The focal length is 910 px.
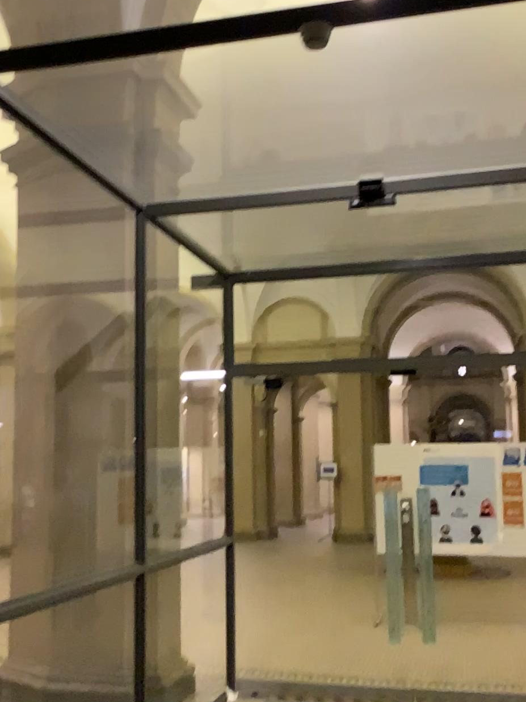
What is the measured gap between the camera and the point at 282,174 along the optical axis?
14.8ft

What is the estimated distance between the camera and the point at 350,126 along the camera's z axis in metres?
3.97

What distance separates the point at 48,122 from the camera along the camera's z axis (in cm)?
384

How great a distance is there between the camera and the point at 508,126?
13.0 feet

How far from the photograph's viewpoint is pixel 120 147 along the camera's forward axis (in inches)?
174

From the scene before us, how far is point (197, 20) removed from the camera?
310cm
